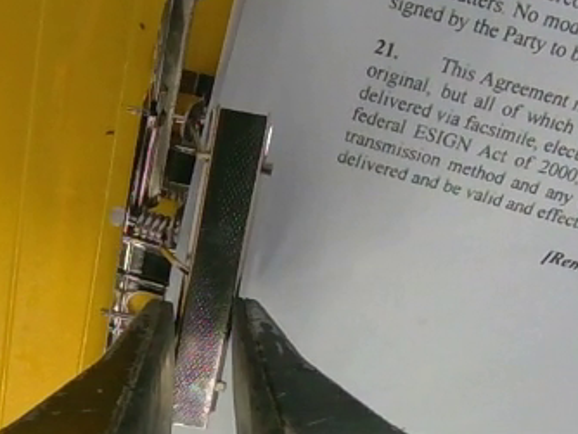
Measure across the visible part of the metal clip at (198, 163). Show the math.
Real span: about 2.4 cm
Edges: (136, 151), (258, 175)
Span in the image = sqrt((258 - 136)^2 + (175 - 151)^2) = 124 px
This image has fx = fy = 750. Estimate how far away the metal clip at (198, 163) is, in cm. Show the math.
Distance from the camera = focal length * real span / span in the image = 750 * 2.4 / 124 = 14.5 cm
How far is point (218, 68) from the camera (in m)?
0.146
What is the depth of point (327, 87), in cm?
14.6
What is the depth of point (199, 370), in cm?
14.7
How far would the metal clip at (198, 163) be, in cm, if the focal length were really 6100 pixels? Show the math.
Distance from the camera = focal length * real span / span in the image = 6100 * 2.4 / 124 = 118.1 cm
